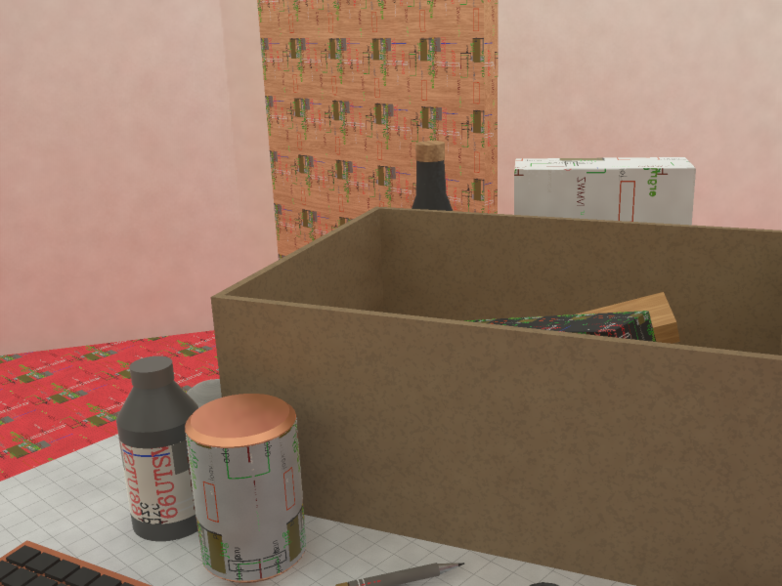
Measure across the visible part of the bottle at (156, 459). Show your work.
Physical size ~ 13.6 cm
Edges: (156, 540), (157, 356)
Size in the image = sqrt((157 - 156)**2 + (540 - 356)**2) = 184 px
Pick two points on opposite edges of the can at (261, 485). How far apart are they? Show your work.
Physical size ~ 7.1 cm
Edges: (194, 494), (301, 481)
Size in the image = sqrt((301 - 194)**2 + (494 - 481)**2) = 108 px
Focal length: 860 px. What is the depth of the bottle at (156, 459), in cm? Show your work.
Distance from the camera = focal length * physical size / size in the image = 860 * 13.6 / 184 = 63.6 cm
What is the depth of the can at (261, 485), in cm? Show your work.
Distance from the camera = focal length * physical size / size in the image = 860 * 7.1 / 108 = 56.5 cm
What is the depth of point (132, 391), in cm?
61.6
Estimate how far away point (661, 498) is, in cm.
53.7
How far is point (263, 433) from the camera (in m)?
0.551
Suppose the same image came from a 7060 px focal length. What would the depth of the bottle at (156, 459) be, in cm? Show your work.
Distance from the camera = focal length * physical size / size in the image = 7060 * 13.6 / 184 = 521.8 cm
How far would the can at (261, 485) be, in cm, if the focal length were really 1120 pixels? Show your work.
Distance from the camera = focal length * physical size / size in the image = 1120 * 7.1 / 108 = 73.6 cm
